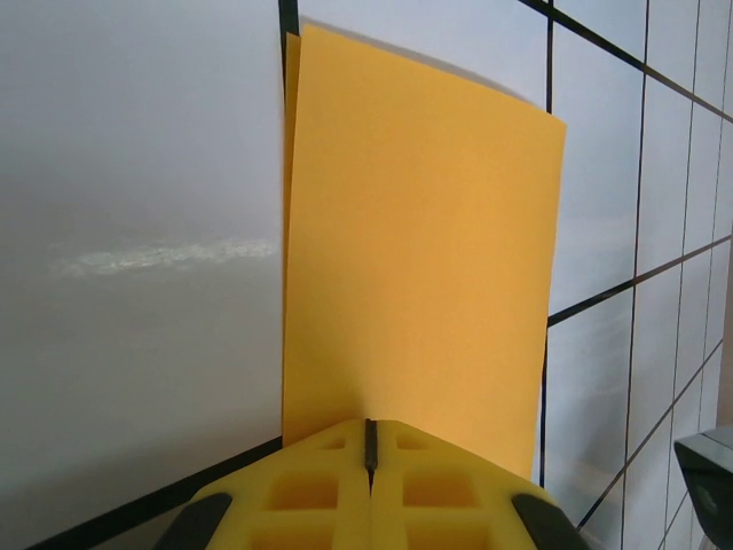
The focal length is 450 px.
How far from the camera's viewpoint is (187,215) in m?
0.067

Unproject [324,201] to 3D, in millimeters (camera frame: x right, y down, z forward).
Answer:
(-7, -14, 85)

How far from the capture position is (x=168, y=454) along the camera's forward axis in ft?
0.224

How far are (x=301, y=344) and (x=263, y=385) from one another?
0.033 feet

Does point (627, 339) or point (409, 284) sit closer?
point (409, 284)

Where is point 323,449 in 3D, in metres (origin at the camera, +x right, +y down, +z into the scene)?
(-0.007, 0.030, 0.078)

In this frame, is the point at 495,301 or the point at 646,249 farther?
the point at 646,249

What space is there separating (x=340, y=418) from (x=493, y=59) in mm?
99

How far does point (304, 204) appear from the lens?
8.2 centimetres

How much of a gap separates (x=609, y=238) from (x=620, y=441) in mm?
110

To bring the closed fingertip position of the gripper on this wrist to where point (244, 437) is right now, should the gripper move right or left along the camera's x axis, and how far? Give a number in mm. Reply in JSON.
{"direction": "left", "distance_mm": 22}

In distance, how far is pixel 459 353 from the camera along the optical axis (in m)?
0.120

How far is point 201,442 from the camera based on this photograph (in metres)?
0.072

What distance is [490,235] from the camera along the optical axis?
12.6 centimetres

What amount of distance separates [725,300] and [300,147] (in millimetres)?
500

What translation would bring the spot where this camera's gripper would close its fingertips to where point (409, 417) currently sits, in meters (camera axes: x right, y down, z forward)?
(0.009, -0.001, 0.014)

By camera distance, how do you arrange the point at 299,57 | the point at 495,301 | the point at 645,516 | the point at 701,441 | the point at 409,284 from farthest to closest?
the point at 645,516
the point at 701,441
the point at 495,301
the point at 409,284
the point at 299,57

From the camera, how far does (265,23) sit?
0.073 meters

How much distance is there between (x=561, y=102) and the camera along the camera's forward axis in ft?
0.494

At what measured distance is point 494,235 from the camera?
0.127 m

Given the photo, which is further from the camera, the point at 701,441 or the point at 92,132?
the point at 701,441

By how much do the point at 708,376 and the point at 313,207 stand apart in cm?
45.6

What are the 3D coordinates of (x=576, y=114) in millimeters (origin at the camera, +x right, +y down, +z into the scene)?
(75, -58, 159)

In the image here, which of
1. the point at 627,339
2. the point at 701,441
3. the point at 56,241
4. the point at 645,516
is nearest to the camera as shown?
the point at 56,241

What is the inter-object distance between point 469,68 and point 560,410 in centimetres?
12.8

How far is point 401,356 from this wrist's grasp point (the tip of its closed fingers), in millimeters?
20

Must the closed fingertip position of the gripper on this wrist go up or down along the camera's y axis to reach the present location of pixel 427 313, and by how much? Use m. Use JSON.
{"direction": "up", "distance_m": 0.026}
